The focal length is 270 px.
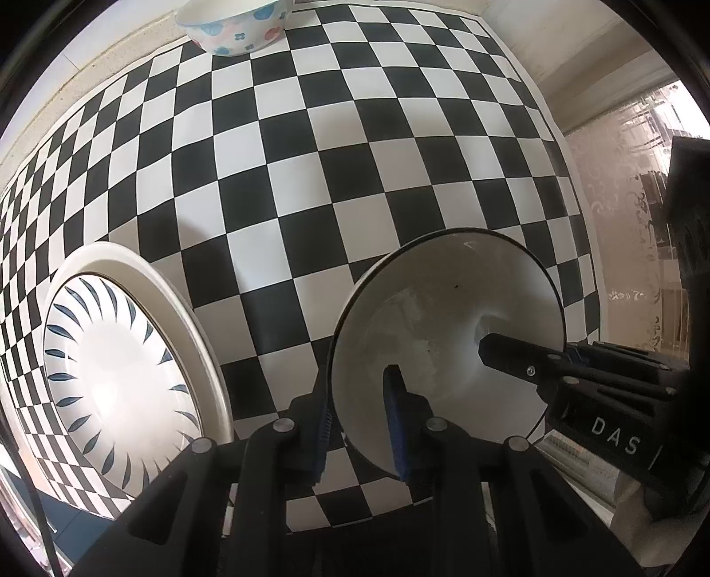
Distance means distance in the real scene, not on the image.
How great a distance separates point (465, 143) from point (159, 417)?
0.34m

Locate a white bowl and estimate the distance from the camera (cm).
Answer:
(425, 320), 15.3 cm

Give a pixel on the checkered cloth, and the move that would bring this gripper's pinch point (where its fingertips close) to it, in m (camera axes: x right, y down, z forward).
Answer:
[275, 177], offset (-0.061, -0.129, 0.054)

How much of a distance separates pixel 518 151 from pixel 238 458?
12.61 inches

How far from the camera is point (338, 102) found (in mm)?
185

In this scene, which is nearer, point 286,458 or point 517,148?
point 286,458

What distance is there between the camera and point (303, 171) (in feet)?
0.61

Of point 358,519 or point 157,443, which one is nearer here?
point 157,443

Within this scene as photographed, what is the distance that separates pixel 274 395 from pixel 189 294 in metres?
0.10

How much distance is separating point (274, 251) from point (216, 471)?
15.6 centimetres

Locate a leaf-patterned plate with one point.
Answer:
(116, 368)

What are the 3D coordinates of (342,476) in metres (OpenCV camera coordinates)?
(-0.012, 0.144, 0.194)

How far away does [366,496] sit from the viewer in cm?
19.7

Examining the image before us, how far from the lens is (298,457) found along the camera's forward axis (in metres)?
0.07

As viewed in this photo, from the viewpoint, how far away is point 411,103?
19.4 cm

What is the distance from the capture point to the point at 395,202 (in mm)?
199

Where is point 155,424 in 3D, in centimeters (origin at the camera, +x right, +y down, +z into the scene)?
(-15.5, 9.4, 15.2)

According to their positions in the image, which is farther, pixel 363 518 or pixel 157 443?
pixel 363 518

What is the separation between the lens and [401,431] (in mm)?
76

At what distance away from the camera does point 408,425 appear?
0.08 metres

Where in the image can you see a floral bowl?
(234,26)
